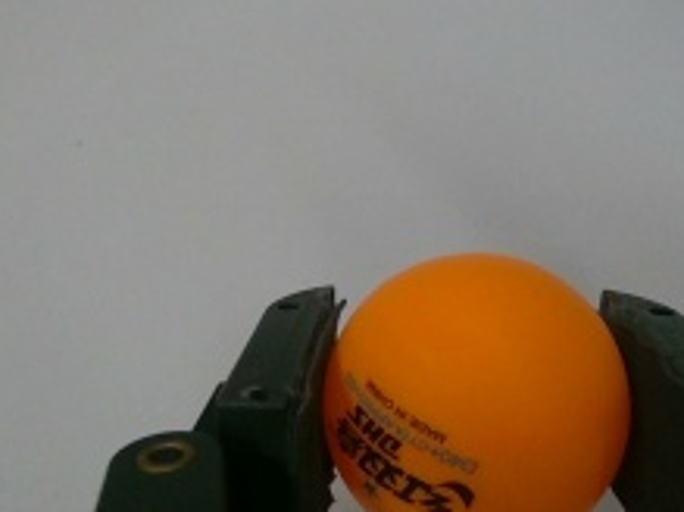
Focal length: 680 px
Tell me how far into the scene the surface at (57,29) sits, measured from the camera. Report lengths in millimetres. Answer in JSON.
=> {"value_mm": 218}
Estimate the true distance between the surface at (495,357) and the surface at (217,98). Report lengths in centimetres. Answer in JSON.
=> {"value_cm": 14.2}
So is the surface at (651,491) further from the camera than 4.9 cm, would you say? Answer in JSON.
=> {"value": true}
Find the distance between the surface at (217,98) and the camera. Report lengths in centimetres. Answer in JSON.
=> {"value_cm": 19.0}
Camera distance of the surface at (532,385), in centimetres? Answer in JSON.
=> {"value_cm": 6.8}
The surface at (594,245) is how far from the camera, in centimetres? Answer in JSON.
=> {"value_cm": 14.6}
